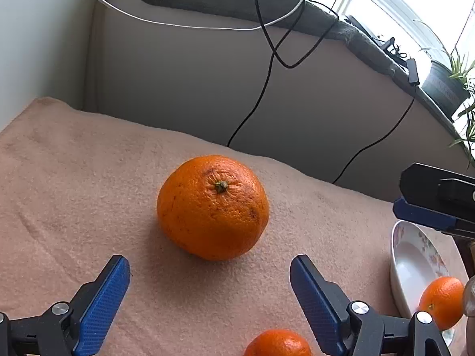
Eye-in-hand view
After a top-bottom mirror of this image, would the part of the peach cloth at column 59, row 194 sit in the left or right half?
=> left
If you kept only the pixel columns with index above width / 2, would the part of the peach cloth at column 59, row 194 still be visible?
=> no
